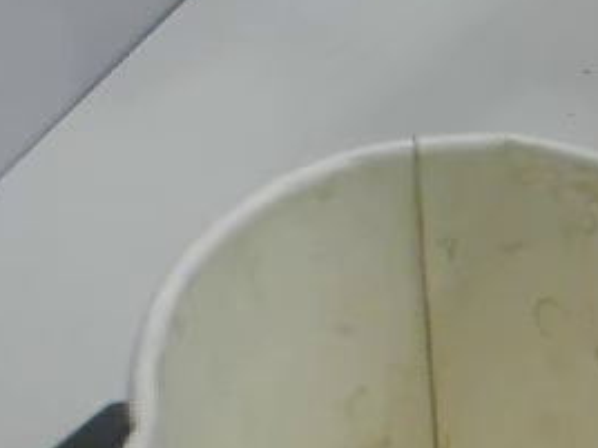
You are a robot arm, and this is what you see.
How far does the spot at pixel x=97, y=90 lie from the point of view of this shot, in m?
0.438 m
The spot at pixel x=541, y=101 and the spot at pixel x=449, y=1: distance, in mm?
68 mm
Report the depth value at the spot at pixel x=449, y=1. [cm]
42.1 cm
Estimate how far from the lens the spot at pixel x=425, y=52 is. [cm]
40.6 cm
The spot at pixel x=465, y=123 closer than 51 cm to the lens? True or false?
true
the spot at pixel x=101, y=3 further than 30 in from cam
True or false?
false
